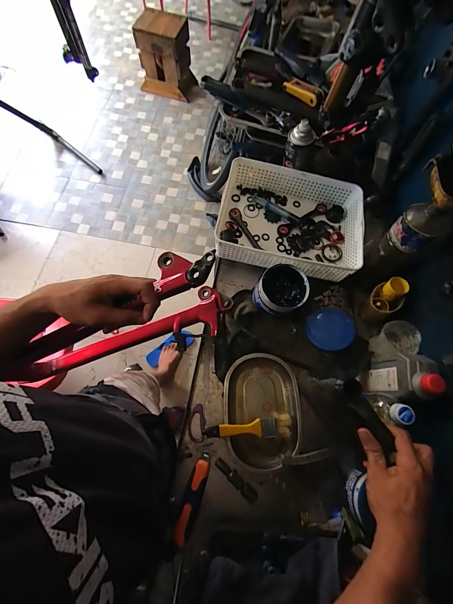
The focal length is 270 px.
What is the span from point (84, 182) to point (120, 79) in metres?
0.990

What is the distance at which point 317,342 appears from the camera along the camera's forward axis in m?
0.602

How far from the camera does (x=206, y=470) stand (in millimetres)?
502

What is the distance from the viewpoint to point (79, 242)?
1647 millimetres

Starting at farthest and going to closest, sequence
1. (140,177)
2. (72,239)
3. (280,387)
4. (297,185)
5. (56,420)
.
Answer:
(140,177) → (72,239) → (297,185) → (280,387) → (56,420)

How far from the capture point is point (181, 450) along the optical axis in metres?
0.527

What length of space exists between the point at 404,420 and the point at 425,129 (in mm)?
607

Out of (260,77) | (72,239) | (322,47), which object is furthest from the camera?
(72,239)

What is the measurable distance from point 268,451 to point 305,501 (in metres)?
0.108

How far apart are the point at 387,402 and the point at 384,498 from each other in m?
0.167

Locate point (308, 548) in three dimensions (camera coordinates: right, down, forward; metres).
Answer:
(0.134, 0.401, 0.435)

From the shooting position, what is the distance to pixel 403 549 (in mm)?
303

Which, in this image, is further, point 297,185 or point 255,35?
point 255,35

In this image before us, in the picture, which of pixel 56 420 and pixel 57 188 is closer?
pixel 56 420

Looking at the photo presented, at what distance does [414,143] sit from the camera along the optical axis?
0.619 meters

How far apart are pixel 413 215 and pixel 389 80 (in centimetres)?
60.1

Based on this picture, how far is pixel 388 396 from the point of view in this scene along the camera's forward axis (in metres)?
0.476

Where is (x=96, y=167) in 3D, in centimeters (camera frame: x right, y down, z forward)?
(-88.6, -91.4, 182.1)

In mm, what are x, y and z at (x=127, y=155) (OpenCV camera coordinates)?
(-701, -1042, 1903)

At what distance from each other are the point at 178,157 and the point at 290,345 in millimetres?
1822

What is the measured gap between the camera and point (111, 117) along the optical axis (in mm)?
1969

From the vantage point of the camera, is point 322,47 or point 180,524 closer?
point 180,524

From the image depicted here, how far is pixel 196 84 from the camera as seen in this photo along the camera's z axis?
6.979ft
